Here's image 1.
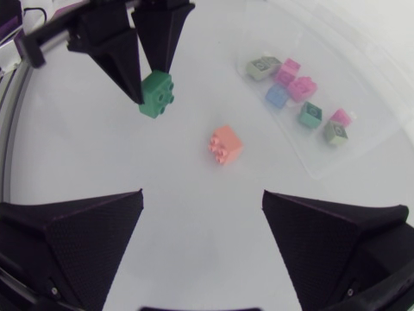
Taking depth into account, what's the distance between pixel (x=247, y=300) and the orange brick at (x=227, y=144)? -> 165 mm
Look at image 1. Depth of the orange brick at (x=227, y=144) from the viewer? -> 203 mm
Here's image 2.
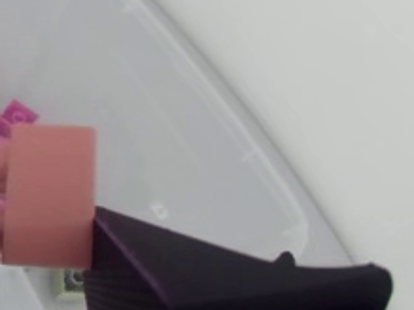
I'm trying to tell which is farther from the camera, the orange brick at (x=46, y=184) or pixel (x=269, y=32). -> pixel (x=269, y=32)
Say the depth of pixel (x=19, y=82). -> 373 mm
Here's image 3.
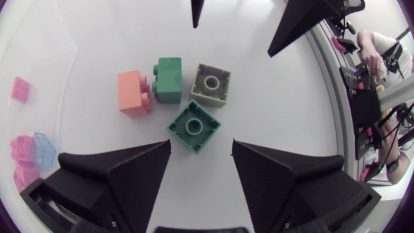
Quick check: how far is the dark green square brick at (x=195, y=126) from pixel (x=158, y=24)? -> 136 mm
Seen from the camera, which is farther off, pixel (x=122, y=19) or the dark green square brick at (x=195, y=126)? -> pixel (x=122, y=19)
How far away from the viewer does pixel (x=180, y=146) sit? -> 127 mm
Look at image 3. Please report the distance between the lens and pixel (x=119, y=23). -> 153 mm
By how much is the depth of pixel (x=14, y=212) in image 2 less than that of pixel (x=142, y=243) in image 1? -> 83 mm
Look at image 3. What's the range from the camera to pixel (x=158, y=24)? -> 160 mm
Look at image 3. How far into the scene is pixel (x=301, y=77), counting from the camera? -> 177 mm
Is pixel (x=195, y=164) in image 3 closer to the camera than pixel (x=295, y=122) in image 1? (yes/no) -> yes
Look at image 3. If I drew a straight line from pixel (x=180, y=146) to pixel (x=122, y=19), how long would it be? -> 181 mm
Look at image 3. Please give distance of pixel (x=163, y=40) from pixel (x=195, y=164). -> 137 mm
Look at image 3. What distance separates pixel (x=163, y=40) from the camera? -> 154 mm
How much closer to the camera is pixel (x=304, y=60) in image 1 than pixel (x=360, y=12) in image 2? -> 333 mm
